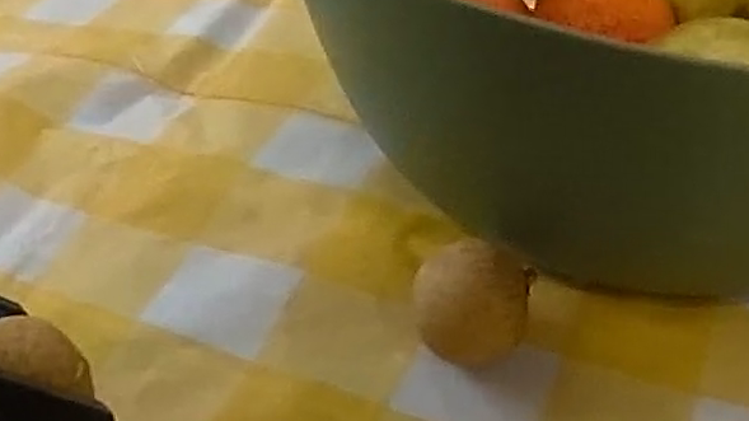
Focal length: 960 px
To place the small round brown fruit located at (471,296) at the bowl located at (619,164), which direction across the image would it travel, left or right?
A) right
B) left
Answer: A
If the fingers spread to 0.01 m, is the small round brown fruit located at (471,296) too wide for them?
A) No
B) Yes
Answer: B
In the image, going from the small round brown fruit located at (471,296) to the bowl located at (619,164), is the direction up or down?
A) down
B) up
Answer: B
